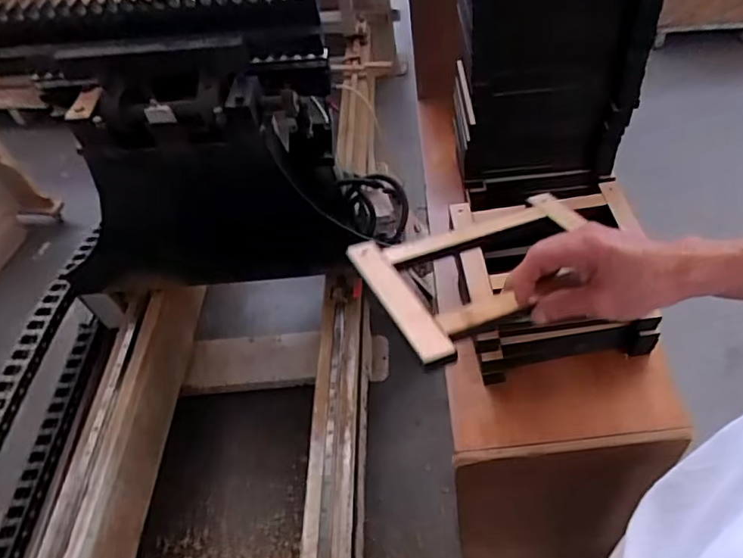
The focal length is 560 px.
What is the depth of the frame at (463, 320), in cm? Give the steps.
Edge pixels: (400, 331), (574, 210)
Actual size ≈ 20.2 cm
Apparent size = √((574 − 400)² + (331 − 210)²) = 212 px
Distance from the camera = focal length × actual size ÷ apparent size = 560 × 20.2 ÷ 212 = 53.4 cm
